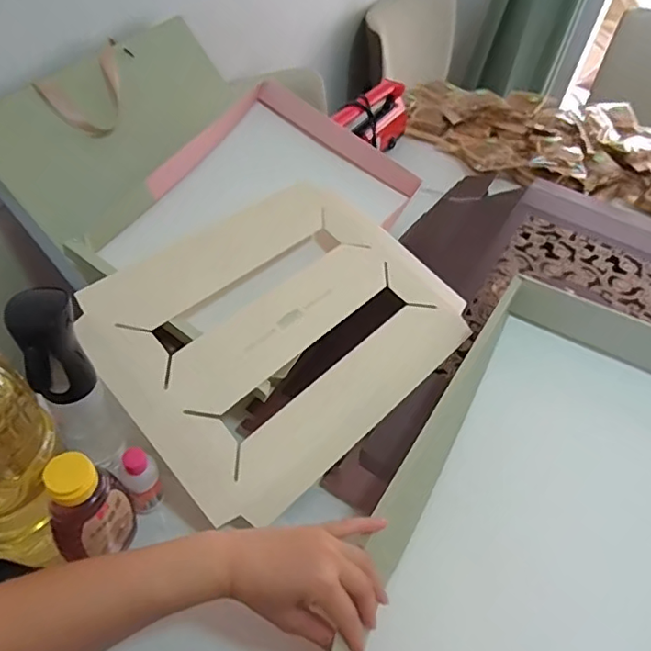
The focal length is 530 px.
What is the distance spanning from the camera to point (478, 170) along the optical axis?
1014mm

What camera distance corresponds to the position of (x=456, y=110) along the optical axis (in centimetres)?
111.9

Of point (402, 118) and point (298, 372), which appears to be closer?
point (298, 372)

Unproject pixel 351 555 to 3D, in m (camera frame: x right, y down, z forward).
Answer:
(0.020, 0.192, 0.444)

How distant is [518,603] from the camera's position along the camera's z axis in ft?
2.406

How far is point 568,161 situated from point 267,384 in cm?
71.9

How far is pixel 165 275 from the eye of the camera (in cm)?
58.1

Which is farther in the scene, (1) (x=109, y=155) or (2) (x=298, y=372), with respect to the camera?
(1) (x=109, y=155)

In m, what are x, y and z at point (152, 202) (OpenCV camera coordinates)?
(-0.232, -0.163, 0.688)

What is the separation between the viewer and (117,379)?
515 millimetres

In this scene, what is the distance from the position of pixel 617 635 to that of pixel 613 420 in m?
0.252

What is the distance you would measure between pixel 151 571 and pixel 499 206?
0.763m

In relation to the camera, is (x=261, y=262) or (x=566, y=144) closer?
(x=261, y=262)

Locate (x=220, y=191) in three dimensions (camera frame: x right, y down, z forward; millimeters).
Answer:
(-144, -180, 709)

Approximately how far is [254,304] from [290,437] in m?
0.160

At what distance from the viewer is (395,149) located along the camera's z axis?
42.85 inches

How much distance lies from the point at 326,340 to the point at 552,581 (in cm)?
43.7

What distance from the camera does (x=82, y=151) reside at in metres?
0.747

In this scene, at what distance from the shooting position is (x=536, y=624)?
71.1cm

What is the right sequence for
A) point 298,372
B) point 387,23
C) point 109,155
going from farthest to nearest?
point 387,23 > point 109,155 > point 298,372

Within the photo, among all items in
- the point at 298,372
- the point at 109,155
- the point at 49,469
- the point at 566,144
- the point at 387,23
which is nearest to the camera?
the point at 49,469

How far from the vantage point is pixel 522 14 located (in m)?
1.639

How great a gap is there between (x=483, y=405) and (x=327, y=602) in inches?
18.34
